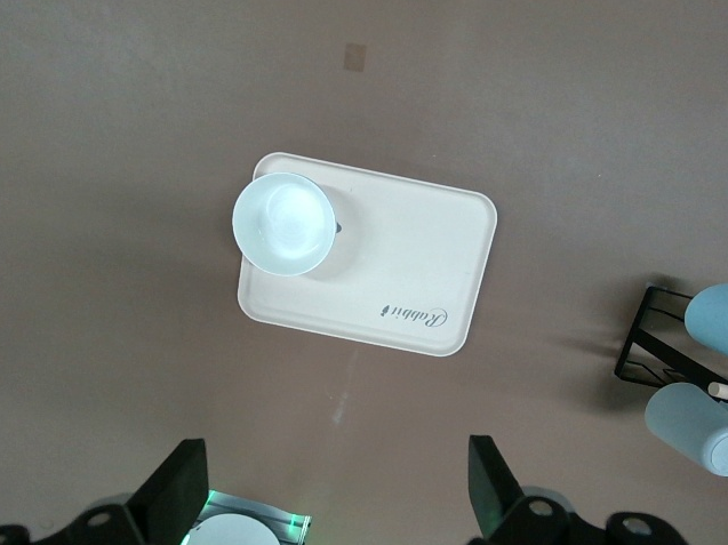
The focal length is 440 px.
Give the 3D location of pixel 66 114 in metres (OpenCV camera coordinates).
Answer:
(-0.366, -0.195, 0.547)

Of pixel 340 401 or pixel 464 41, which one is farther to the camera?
pixel 340 401

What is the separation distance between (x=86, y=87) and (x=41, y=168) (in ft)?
0.39

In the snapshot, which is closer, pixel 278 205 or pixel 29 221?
pixel 278 205

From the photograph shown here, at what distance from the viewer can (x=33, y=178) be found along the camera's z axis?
566 mm

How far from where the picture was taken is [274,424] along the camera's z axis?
0.63 meters

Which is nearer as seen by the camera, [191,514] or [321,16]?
[191,514]

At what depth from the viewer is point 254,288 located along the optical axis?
23.05 inches

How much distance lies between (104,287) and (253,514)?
15.74 inches

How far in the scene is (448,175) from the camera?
54.5 centimetres

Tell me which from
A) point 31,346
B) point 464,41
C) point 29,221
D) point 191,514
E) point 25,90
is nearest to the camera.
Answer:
point 191,514

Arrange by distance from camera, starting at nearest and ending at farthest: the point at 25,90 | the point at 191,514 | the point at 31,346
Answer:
the point at 191,514 → the point at 25,90 → the point at 31,346

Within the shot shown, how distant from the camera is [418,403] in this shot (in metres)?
0.61

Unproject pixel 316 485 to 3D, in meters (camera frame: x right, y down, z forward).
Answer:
(-0.071, 0.316, 0.652)

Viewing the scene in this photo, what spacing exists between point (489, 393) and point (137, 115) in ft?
1.91

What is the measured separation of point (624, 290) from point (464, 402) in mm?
258

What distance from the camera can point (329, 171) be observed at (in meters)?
0.55

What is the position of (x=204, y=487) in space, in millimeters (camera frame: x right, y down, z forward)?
(-54, 72, 148)

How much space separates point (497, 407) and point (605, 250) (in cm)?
25.3

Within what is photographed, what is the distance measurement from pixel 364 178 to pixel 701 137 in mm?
406

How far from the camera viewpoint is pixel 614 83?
1.686ft

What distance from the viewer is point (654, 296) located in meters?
0.57

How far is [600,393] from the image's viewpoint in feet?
1.97
